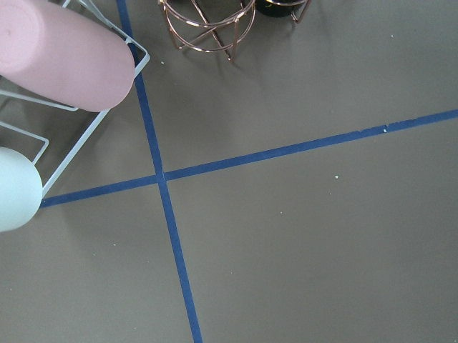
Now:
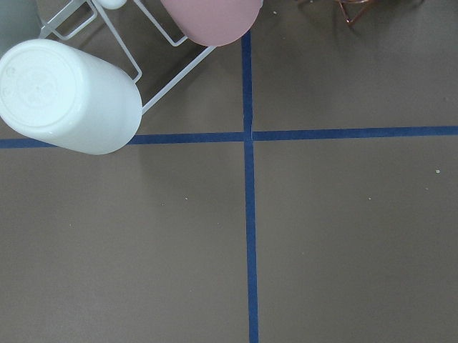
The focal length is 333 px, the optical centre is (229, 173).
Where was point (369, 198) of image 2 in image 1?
[280, 212]
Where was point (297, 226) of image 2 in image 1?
[221, 250]
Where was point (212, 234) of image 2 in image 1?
[145, 272]
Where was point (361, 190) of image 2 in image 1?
[271, 206]
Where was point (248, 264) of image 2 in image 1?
[184, 293]
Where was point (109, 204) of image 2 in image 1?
[43, 264]
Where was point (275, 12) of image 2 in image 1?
[162, 62]
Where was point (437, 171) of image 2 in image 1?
[336, 176]
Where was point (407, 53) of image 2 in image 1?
[288, 78]
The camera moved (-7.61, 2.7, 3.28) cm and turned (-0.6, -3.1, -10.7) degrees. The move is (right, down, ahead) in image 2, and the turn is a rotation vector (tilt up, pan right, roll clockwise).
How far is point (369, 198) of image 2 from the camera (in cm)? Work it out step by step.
In image 1: (280, 212)
Lens distortion: small
Without the rotation = (280, 212) rotated by (0.6, 3.1, 10.7) degrees = (291, 219)
Shift in x = 291 - 369 = -78 px
Pixels from centre = 291 - 229 = 62 px
Depth = (focal length * move right - pixels from centre * move ahead) / shift = (333 * (-7.61) - 62 * 3.28) / (-78) = (-2534.13 - 203.36) / (-78) = -2737.49 / (-78) = 35.1 cm
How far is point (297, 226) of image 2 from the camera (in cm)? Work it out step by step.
In image 1: (221, 250)
Lens distortion: small
Without the rotation = (221, 250) rotated by (0.6, 3.1, 10.7) degrees = (225, 245)
Shift in x = 225 - 297 = -72 px
Pixels from centre = 225 - 229 = -4 px
Depth = (focal length * move right - pixels from centre * move ahead) / shift = (333 * (-7.61) - (-4) * 3.28) / (-72) = (-2534.13 - (-13.12)) / (-72) = -2521.01 / (-72) = 35.0 cm
